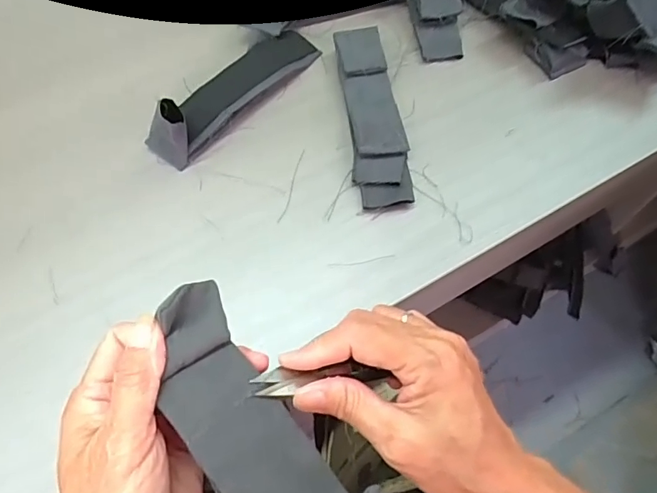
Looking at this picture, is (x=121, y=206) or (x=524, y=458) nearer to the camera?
(x=524, y=458)

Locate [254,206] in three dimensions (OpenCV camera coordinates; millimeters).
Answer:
(-64, -35, 421)

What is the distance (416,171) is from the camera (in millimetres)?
435

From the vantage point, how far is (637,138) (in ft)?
1.49

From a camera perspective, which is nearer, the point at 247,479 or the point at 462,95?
the point at 247,479

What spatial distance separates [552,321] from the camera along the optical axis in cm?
105.9

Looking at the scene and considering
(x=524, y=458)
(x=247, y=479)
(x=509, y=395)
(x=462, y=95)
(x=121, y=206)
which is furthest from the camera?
(x=509, y=395)

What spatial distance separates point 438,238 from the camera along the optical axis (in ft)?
1.33

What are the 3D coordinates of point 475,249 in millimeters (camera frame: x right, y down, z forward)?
(120, 3, 396)

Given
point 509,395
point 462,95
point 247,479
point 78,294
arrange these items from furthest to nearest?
point 509,395, point 462,95, point 78,294, point 247,479

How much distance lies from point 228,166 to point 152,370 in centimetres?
25.1

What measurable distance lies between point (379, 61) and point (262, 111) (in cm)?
12.2

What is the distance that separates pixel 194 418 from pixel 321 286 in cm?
18.5

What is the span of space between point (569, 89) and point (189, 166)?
1.229 ft

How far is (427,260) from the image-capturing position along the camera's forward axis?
39.7cm

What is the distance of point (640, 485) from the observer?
3.194 ft

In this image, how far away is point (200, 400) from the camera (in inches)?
8.81

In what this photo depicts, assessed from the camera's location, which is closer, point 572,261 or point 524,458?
point 524,458

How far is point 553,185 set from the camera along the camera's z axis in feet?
1.39

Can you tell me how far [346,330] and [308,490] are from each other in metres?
0.07

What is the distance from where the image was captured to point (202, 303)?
0.25 m

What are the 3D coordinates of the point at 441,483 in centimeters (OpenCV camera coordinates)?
(5.1, 10.8, 22.0)

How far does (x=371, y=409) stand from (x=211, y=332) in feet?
0.29
